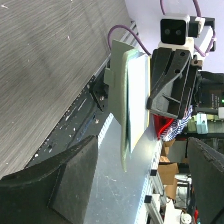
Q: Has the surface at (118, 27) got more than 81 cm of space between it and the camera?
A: No
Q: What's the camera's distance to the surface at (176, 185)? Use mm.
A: It's roughly 2861 mm from the lens.
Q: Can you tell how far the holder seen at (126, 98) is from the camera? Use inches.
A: Estimated at 6.7 in.
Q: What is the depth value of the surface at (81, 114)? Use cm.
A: I'd estimate 42.1 cm.
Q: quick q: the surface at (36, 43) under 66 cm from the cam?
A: Yes
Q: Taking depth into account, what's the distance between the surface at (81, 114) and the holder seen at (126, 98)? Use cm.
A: I'd say 26.1 cm.
